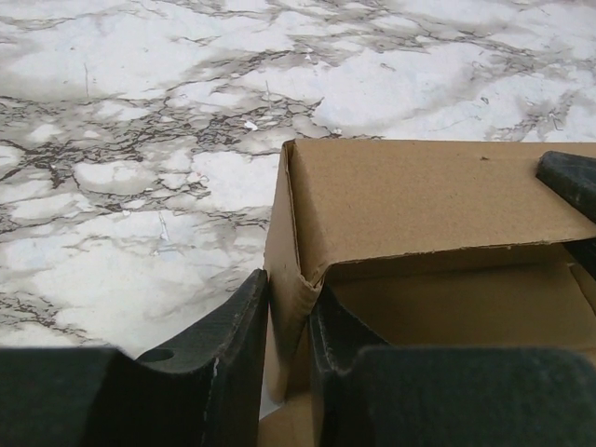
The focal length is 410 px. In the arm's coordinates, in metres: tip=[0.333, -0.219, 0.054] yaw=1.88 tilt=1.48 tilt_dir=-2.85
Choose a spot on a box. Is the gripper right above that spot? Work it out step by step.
Box: at (429, 227)
Where the gripper would land: (286, 279)
Offset right in the picture ≈ 0.028 m
Offset up in the picture ≈ -0.012 m, ignoring height (the point only appears above the landing spot because of the viewpoint)
Picture right, in the arm's axes = (cos(yaw), sin(yaw)) = (cos(1.88), sin(1.88)) = (-0.304, 0.953)
Picture up, in the arm's axes = (-sin(yaw), cos(yaw)) = (-0.953, -0.304)
Move = offset right × picture right + offset up × picture up = 0.028 × (-0.304, 0.953) + (-0.012) × (-0.953, -0.304) = (0.003, 0.030) m
New position = tip + move = (0.333, -0.219) + (0.003, 0.030) = (0.336, -0.189) m
Length of the move = √(0.003² + 0.030²) = 0.030 m
Lined up (within 0.02 m)? 0.030 ≥ 0.02, so no
